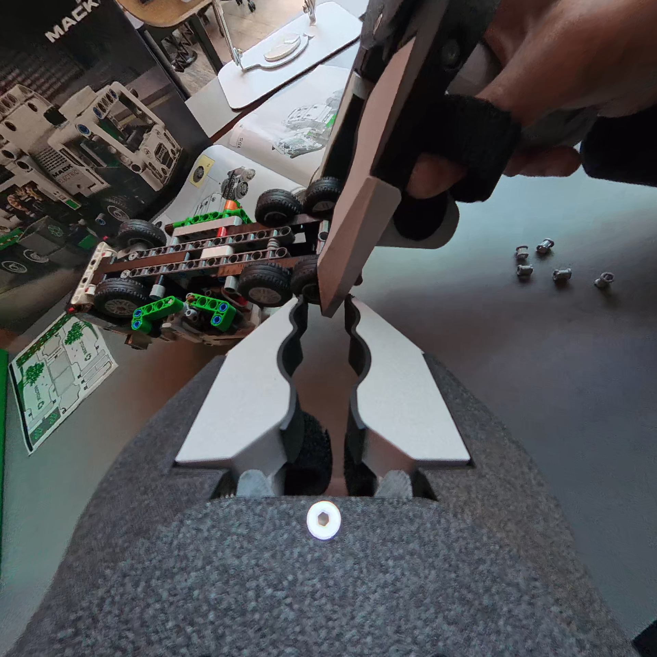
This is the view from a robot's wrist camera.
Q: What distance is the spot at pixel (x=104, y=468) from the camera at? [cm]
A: I'd estimate 24 centimetres.
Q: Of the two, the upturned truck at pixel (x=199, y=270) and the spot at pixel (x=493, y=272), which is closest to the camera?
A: The upturned truck at pixel (x=199, y=270), it seems.
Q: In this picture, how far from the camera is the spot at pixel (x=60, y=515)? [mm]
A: It's 235 millimetres away.
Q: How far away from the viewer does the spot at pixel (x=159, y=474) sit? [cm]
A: About 6 centimetres.
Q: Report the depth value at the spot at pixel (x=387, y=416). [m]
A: 0.07 metres from the camera.
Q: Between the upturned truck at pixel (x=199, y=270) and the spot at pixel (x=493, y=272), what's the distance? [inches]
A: Estimated: 8 inches.
